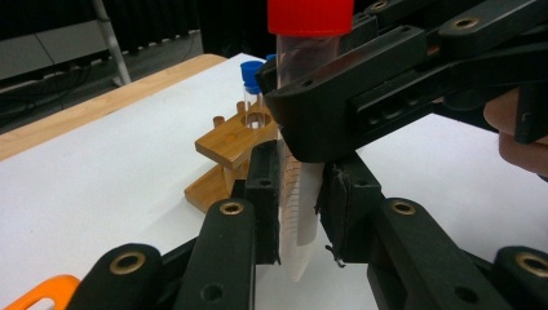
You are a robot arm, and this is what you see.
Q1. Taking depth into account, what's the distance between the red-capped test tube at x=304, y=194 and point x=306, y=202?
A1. 4 mm.

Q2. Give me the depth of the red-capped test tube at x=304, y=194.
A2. 92 mm.

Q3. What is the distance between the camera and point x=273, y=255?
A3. 84 mm.

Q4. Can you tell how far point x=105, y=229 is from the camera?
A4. 238 mm.

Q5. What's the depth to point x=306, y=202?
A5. 94 mm.

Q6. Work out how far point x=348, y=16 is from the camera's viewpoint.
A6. 72 mm.

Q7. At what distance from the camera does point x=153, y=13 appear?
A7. 2085 mm.

